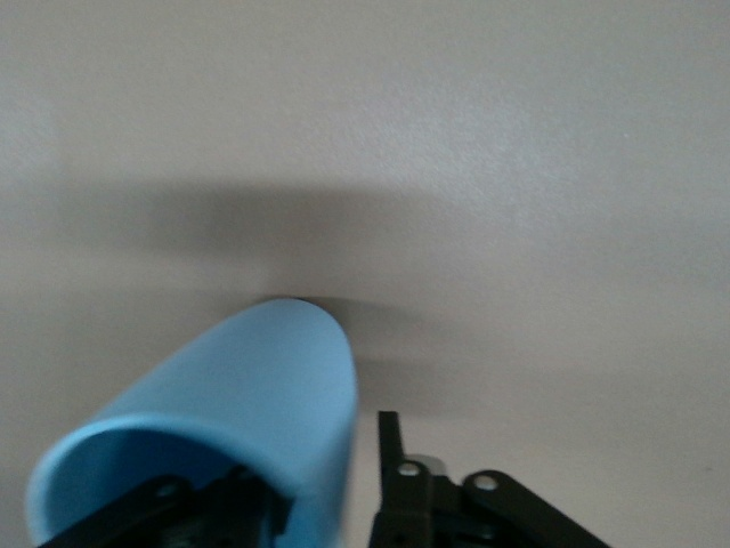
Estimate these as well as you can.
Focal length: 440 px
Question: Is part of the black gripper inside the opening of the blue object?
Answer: Yes, one of the gripper's black fingers reaches into the opening.

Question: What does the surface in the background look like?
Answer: A plain, smooth greyish-beige surface

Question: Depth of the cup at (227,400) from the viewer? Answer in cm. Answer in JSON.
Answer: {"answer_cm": 11}

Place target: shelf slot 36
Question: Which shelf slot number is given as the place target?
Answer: Slot 36

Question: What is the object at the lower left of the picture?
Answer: A light blue cup

